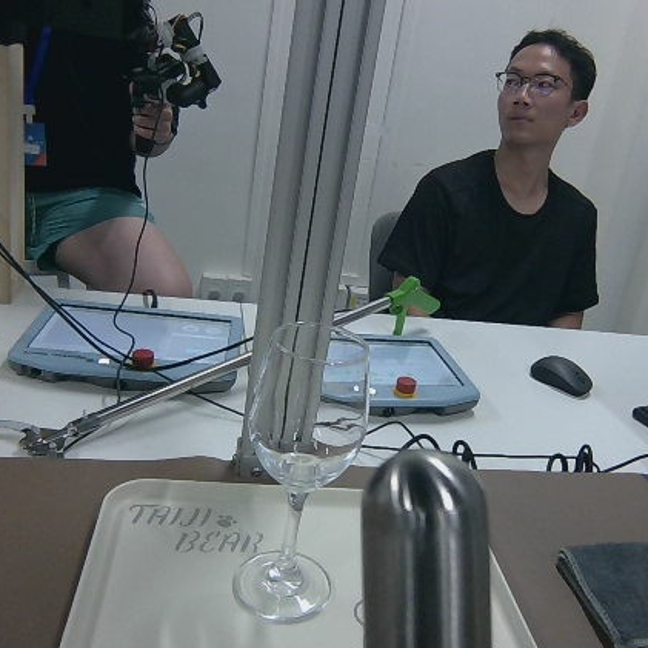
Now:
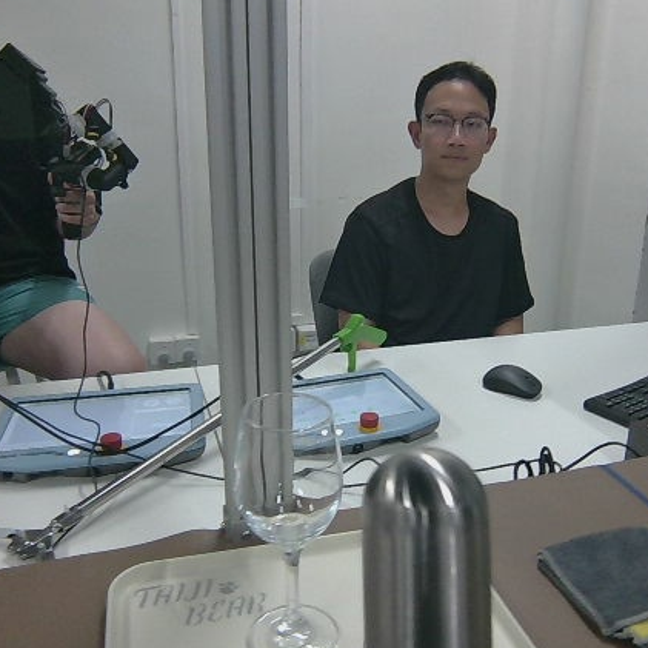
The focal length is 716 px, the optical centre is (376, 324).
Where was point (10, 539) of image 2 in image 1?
[23, 433]
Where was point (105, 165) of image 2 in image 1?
[187, 81]
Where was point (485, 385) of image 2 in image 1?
[532, 373]
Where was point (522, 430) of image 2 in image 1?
[564, 425]
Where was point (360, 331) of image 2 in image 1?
[413, 296]
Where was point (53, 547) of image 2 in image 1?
[64, 449]
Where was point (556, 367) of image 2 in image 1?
[610, 369]
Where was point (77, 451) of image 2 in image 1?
[108, 361]
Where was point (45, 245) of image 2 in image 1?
[116, 158]
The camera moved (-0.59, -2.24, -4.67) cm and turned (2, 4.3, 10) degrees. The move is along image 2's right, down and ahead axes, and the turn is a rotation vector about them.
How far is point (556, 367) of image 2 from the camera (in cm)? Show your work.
In image 1: (610, 369)
Lens distortion: small
Corrected for the turn = (610, 369) rotated by (-2, -4.3, -10) degrees = (559, 357)
Shift in y = 357 − 367 = -10 px
Pixels from centre = 357 − 324 = 33 px
Depth = (focal length × move down − pixels from centre × move ahead) ÷ shift = (716 × (-2.24) − 33 × (-4.67)) ÷ (-10) = (-1603.84 − (-154.11)) ÷ (-10) = -1449.73 ÷ (-10) = 145.0 cm
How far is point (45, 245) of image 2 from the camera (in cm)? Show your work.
In image 1: (116, 158)
Lens distortion: small
Corrected for the turn = (116, 158) rotated by (-2, -4.3, -10) degrees = (32, 233)
Shift in x = 32 − 45 = -13 px
Pixels from centre = 32 − 376 = -344 px
Depth = (focal length × move right − pixels from centre × move ahead) ÷ shift = (716 × (-0.59) − (-344) × (-4.67)) ÷ (-13) = (-422.44 − 1606.48) ÷ (-13) = -2028.92 ÷ (-13) = 156.1 cm
